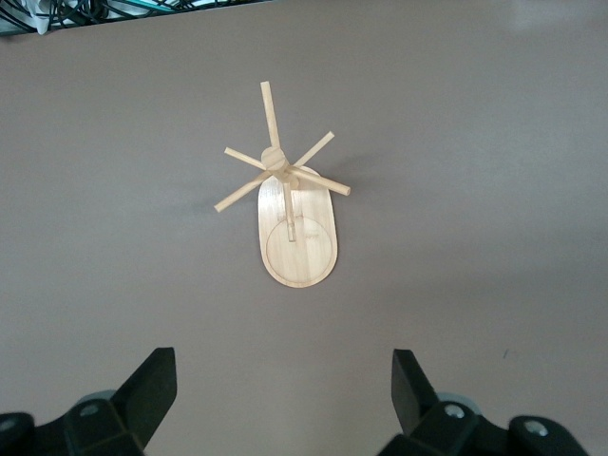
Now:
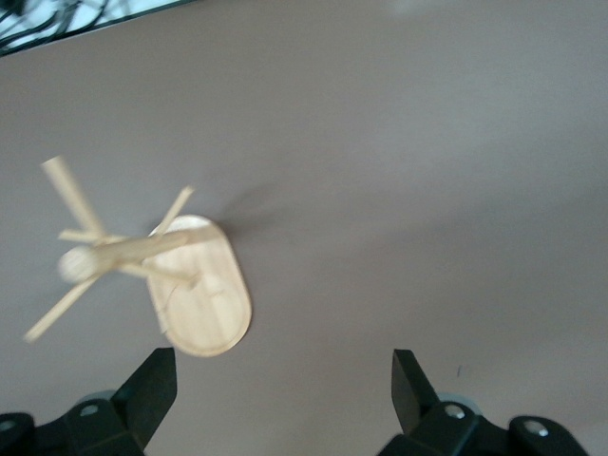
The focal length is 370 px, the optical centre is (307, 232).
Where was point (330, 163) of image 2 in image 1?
[430, 147]
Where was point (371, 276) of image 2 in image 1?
[445, 252]
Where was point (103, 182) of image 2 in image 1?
[239, 125]
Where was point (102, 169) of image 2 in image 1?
[241, 114]
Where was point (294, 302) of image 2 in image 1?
[374, 259]
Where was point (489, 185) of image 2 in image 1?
[569, 195]
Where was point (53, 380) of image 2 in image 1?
[164, 278]
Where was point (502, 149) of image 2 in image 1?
[588, 165]
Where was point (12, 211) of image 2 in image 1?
[165, 134]
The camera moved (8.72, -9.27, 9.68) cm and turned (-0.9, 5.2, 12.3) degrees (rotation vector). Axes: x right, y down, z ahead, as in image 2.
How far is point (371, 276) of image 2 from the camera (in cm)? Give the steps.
Match in image 1: (445, 252)
Lens distortion: small
With the camera's turn undone = (445, 252) rotated by (0.9, -5.2, -12.3) degrees = (409, 220)
Shift in y = 220 − 276 = -56 px
Pixels from centre = 220 − 232 = -12 px
Depth = (focal length × move down − pixels from centre × move ahead) / shift = (370 × (-9.27) − (-12) × 9.68) / (-56) = (-3429.9 − (-116.16)) / (-56) = -3313.74 / (-56) = 59.2 cm
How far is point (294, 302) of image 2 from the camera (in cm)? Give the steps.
Match in image 1: (374, 259)
Lens distortion: small
With the camera's turn undone = (374, 259) rotated by (0.9, -5.2, -12.3) degrees = (344, 242)
Shift in y = 242 − 302 = -60 px
Pixels from centre = 242 − 232 = 10 px
Depth = (focal length × move down − pixels from centre × move ahead) / shift = (370 × (-9.27) − 10 × 9.68) / (-60) = (-3429.9 − 96.8) / (-60) = -3526.7 / (-60) = 58.8 cm
